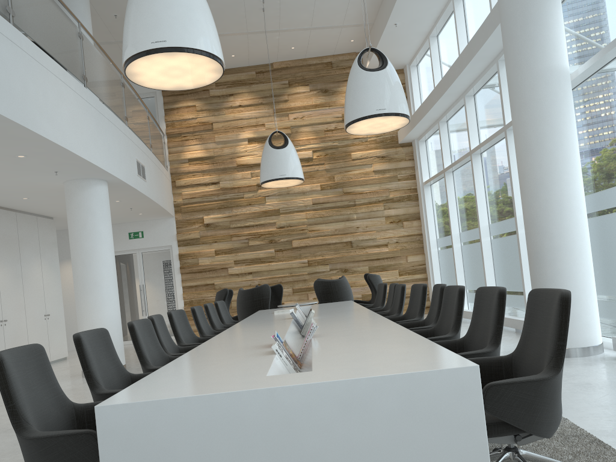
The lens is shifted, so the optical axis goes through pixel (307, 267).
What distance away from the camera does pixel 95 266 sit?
833 centimetres

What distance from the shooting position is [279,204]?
1340 centimetres

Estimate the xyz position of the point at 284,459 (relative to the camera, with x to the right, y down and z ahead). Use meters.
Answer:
(-0.09, 0.74, 2.06)

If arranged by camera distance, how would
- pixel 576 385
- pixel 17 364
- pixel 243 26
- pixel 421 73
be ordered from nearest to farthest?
pixel 17 364, pixel 576 385, pixel 243 26, pixel 421 73

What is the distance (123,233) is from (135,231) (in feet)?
1.02

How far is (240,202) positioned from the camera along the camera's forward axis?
13.4m

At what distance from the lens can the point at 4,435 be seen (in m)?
4.98

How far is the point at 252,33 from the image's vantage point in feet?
38.7

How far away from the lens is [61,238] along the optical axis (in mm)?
13659

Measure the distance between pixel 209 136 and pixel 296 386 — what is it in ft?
40.4

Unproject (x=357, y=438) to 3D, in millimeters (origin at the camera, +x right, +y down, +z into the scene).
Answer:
(189, 659, 2059)

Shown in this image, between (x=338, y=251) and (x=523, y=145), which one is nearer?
(x=523, y=145)

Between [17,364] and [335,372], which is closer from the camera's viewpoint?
[335,372]

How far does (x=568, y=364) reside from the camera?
17.9 feet

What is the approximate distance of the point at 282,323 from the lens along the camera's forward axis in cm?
531

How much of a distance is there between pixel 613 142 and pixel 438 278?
23.9ft

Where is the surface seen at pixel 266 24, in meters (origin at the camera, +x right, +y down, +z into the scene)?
(-0.89, -5.23, 11.49)

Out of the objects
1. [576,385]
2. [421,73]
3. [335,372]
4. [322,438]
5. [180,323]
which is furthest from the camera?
[421,73]

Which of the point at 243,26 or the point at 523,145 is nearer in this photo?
the point at 523,145

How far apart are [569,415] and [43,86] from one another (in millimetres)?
6365

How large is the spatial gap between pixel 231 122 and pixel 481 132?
648 centimetres

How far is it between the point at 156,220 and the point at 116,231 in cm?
108

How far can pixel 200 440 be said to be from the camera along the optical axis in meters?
2.06
